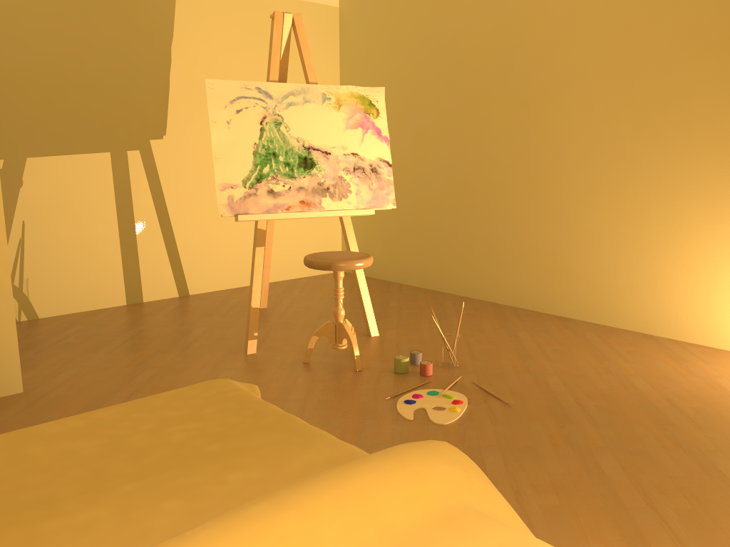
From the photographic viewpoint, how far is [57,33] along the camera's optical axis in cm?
400

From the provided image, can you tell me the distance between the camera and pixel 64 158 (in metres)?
4.13

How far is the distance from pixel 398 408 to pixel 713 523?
1.19 m

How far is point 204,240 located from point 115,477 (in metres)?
3.78

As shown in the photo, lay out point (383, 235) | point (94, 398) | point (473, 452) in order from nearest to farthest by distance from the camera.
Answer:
point (473, 452) → point (94, 398) → point (383, 235)

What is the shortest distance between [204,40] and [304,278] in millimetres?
2056

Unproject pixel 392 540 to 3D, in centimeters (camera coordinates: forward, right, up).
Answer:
(102, 4, -43)

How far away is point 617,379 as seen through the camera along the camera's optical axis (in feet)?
9.73

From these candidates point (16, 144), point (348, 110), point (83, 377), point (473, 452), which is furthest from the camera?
point (16, 144)

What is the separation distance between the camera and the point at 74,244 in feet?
13.9

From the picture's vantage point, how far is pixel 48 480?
48.0 inches

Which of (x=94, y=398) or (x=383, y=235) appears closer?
(x=94, y=398)

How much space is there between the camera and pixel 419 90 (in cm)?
484

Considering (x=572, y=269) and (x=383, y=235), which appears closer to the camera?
(x=572, y=269)

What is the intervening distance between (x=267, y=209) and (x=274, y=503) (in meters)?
2.51

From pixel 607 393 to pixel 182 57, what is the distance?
363 centimetres

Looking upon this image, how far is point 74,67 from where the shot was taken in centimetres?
410

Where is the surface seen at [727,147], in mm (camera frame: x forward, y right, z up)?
(3286, 1884, 658)

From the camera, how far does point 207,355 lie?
11.1ft

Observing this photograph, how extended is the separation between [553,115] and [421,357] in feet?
6.17

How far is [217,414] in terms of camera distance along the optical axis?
60.0 inches

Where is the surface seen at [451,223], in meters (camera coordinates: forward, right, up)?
(4.76, 0.65, 0.37)

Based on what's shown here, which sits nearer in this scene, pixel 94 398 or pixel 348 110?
pixel 94 398
